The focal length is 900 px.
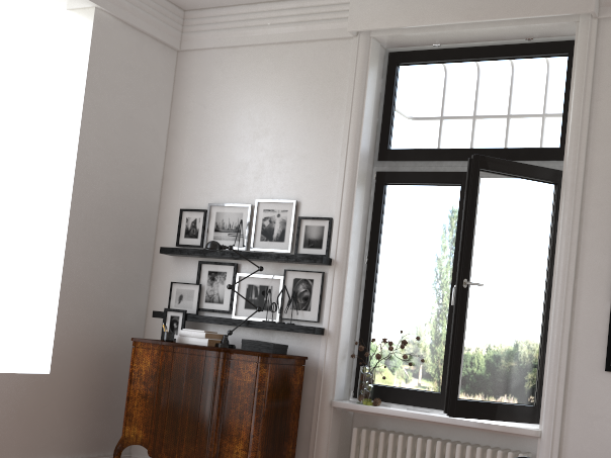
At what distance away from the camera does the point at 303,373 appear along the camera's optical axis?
660cm

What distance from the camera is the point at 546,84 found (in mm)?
6434

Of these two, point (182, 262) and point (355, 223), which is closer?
point (355, 223)

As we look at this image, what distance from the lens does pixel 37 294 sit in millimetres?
6756

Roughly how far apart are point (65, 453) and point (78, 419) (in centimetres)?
27

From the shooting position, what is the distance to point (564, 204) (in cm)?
592

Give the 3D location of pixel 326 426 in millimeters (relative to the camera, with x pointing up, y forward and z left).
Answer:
(-1451, 6519, -152)

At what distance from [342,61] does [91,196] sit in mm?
2182

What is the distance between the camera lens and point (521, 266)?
6062 mm

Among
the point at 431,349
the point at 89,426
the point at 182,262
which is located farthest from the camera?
the point at 182,262

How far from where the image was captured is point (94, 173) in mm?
6943

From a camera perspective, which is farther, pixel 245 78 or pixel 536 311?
pixel 245 78

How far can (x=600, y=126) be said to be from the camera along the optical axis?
591 centimetres

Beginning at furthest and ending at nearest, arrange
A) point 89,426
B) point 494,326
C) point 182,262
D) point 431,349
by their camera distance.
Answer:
point 182,262 → point 89,426 → point 431,349 → point 494,326

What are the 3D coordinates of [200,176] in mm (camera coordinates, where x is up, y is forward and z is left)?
(430, 7458, 862)

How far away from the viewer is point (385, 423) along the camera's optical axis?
6715 mm

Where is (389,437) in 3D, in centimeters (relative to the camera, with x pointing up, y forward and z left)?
(-151, 640, -61)

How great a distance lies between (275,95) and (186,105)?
874 mm

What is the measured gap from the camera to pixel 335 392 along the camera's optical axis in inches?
258

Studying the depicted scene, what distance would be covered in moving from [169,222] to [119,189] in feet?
1.80

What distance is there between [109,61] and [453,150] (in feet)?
8.97

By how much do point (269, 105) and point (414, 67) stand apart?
1180 mm
